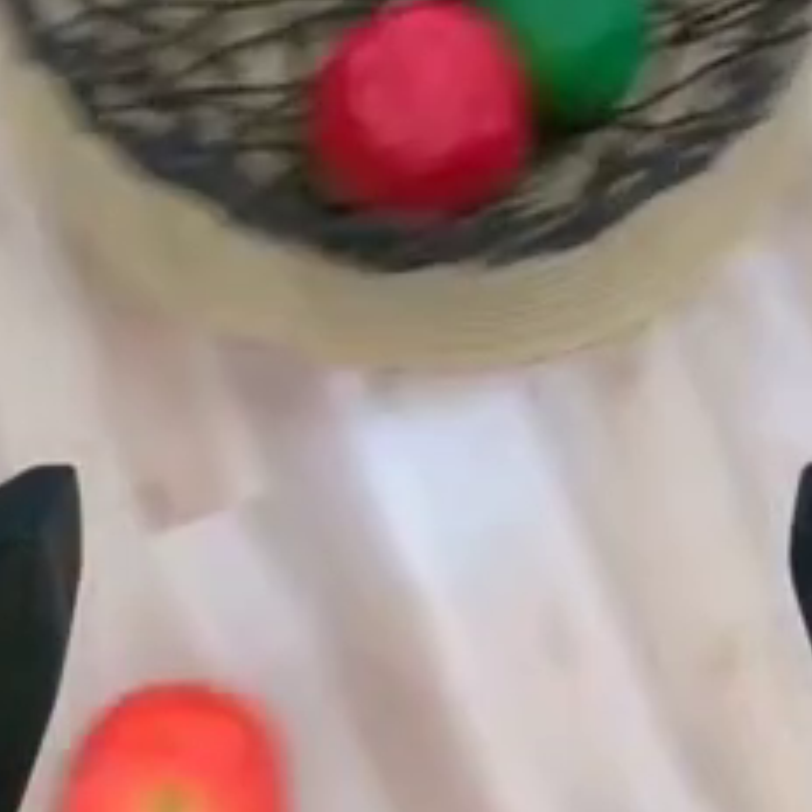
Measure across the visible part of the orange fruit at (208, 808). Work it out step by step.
Actual span ≈ 6.9 cm
Endpoints: (61, 808), (288, 808)
Span in the image = 288 - 61 = 227 px
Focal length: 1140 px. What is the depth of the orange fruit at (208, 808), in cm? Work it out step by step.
Depth = focal length · actual span / span in the image = 1140 · 6.9 / 227 = 34.7 cm
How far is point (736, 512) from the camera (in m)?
0.450
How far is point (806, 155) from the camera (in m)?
0.504
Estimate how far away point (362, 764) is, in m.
0.406
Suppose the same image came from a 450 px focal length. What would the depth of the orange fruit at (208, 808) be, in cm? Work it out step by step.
Depth = focal length · actual span / span in the image = 450 · 6.9 / 227 = 13.7 cm
